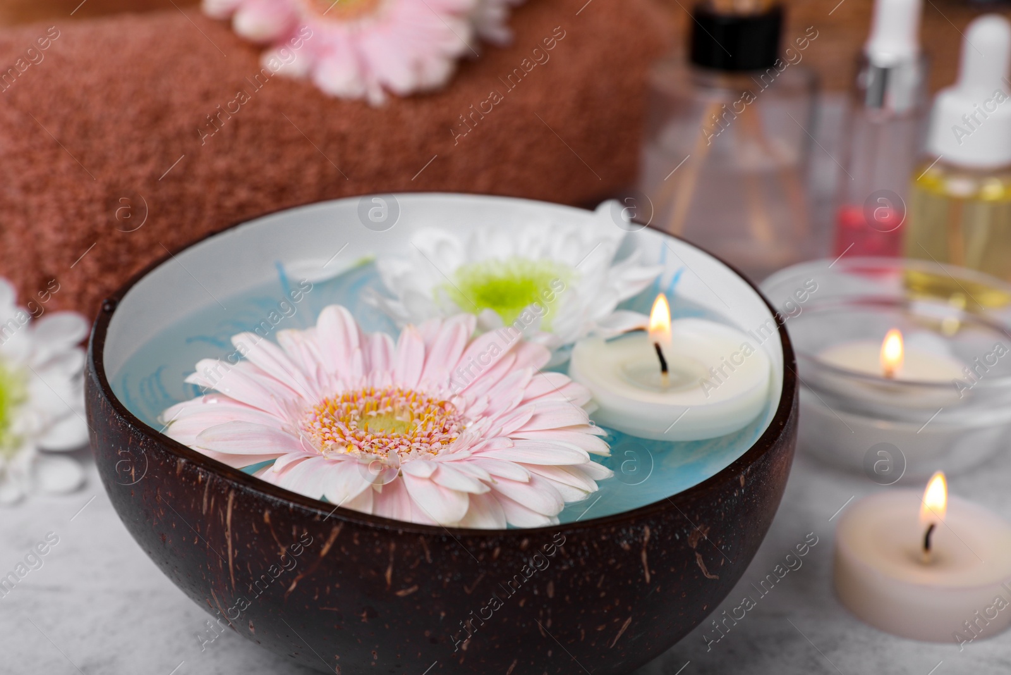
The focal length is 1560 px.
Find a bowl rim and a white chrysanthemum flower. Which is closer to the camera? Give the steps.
Bowl rim: at (405, 526), depth ≈ 24.8 cm
White chrysanthemum flower: at (522, 279), depth ≈ 34.2 cm
Comparison: 24.8 < 34.2
Answer: bowl rim
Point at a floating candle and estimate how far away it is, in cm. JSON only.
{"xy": [675, 379], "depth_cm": 31.0}
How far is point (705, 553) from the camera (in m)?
0.26
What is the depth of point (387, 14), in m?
0.44
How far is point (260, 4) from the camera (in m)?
0.43
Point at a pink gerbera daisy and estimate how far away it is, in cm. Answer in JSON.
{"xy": [402, 420], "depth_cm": 29.3}
